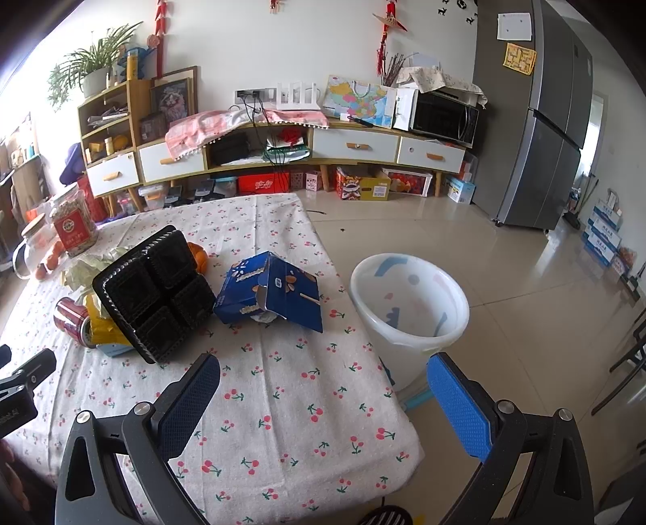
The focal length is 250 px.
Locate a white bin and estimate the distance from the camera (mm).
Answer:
(408, 311), 475 mm

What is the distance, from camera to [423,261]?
41.1cm

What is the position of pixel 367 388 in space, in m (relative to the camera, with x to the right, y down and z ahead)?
(0.042, 0.104, 0.230)

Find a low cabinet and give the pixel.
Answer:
[282, 153]

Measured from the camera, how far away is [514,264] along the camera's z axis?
39.53 inches

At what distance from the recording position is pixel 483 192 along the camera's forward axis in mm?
1345

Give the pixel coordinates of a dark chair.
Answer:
[629, 355]

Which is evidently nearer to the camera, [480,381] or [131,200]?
[480,381]

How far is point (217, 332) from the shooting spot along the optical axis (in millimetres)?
263

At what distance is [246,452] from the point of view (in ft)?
0.555

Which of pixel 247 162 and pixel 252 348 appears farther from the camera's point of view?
pixel 247 162

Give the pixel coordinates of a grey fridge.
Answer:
[553, 121]

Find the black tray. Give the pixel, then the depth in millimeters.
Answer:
[155, 292], 199 millimeters

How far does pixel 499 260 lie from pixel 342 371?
3.799 ft

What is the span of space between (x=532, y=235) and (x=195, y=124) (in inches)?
87.96

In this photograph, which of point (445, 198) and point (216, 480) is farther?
point (445, 198)

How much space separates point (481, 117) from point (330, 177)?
1138mm

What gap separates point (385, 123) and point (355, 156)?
319 millimetres

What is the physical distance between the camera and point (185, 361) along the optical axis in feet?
0.755

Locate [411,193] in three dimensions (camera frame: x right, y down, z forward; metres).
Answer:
(0.553, -0.580, 1.444)

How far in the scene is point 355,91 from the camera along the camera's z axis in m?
1.122

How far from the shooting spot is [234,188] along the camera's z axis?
4.029 feet
